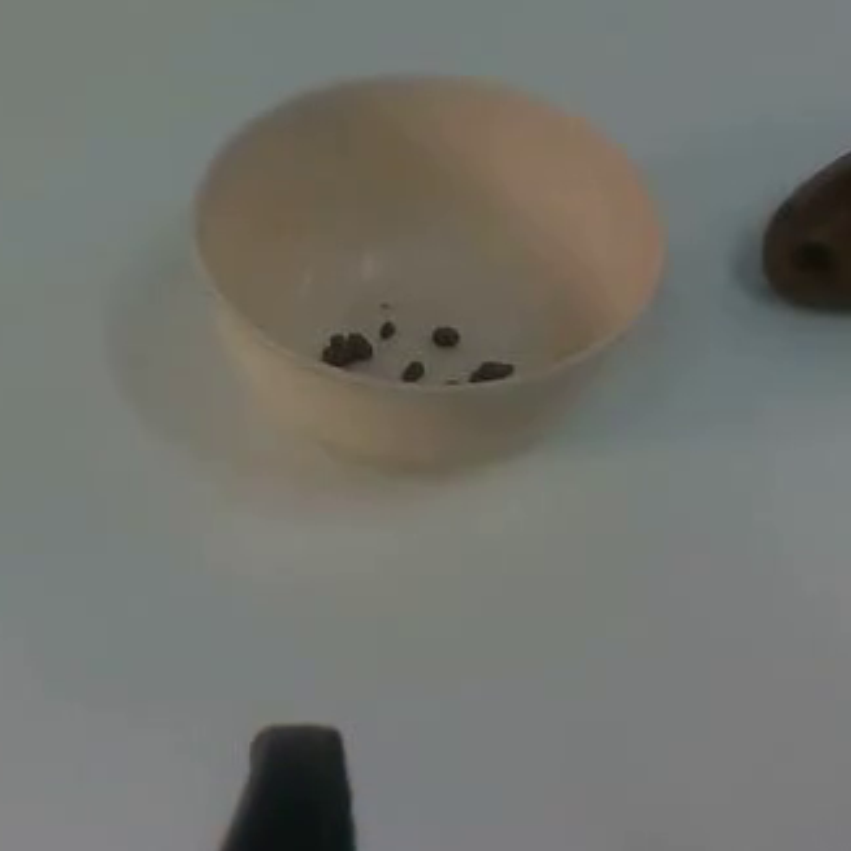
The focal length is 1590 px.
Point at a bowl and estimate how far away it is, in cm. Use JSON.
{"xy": [451, 222], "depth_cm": 55.8}
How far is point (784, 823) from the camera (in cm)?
43.0
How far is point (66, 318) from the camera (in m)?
0.556
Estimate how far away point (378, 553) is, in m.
0.489
